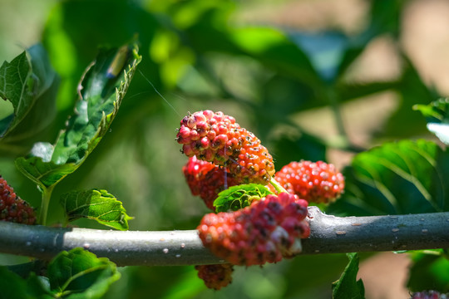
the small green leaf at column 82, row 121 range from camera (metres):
0.193
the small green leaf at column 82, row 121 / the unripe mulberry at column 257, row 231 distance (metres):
0.058
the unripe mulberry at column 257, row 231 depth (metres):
0.158
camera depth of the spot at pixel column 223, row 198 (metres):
0.178
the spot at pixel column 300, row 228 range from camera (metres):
0.163
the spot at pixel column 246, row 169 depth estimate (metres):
0.175
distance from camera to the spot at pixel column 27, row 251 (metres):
0.169
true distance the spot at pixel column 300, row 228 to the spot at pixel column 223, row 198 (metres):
0.022
